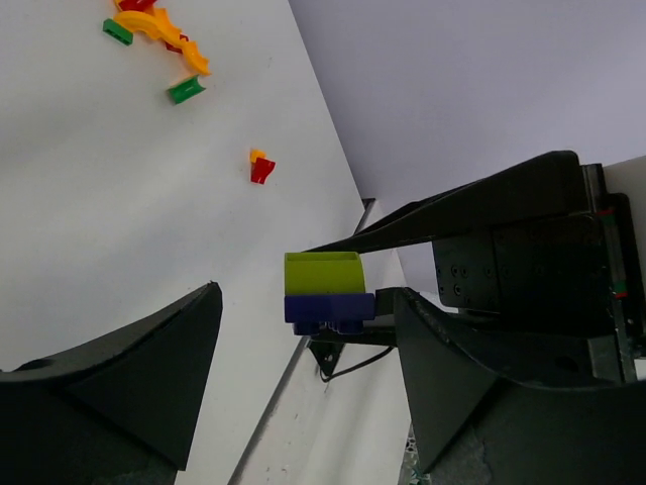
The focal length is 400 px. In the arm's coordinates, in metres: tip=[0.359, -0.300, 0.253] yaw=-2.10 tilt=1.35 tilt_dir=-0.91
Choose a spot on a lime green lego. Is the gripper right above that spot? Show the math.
Lime green lego: at (313, 273)
Going straight down, the gripper lands at: (293, 292)
Gap right in the image: about 0.008 m
Gap up in the image: about 0.008 m
Image right, in the arm's axes = (cos(yaw), sin(yaw)) = (cos(-2.10), sin(-2.10)) = (-0.505, -0.863)
Image up, in the arm's axes = (-sin(yaw), cos(yaw)) = (0.863, -0.505)
Move = gap right * image right + gap up * image up = 0.008 * (-0.505, -0.863) + 0.008 * (0.863, -0.505) = (0.003, -0.011) m
Goal = tip + move = (0.359, -0.300) + (0.003, -0.011) = (0.362, -0.311) m
Distance to move = sqrt(0.003^2 + (-0.011)^2) = 0.011 m
Lined up (within 0.02 m)? 0.011 < 0.02, so yes
